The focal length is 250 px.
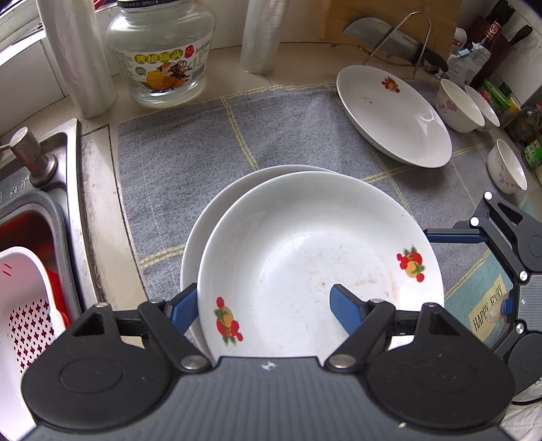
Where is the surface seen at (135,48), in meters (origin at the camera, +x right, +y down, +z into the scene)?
(-0.119, -0.161, 0.160)

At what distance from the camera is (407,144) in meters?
0.29

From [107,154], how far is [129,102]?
3.10 inches

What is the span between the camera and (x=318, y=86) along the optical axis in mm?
294

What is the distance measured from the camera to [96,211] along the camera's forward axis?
192mm

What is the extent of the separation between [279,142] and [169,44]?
0.486 ft

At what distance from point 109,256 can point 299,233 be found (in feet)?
0.51

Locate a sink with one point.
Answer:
(37,210)

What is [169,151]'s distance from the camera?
219 millimetres

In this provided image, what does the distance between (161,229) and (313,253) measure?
121mm

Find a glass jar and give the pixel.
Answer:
(161, 51)

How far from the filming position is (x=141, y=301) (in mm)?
174

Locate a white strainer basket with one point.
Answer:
[23, 315]

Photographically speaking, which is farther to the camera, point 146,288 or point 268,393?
point 146,288

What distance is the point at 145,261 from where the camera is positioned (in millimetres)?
183

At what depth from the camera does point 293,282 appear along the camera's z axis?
0.17 m

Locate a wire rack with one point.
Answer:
(387,37)

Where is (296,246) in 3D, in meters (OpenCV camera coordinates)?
(0.019, 0.013, 0.178)

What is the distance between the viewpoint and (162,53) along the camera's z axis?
172 mm

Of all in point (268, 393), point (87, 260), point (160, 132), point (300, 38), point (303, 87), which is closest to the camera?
point (268, 393)

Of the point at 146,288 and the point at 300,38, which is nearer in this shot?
the point at 146,288
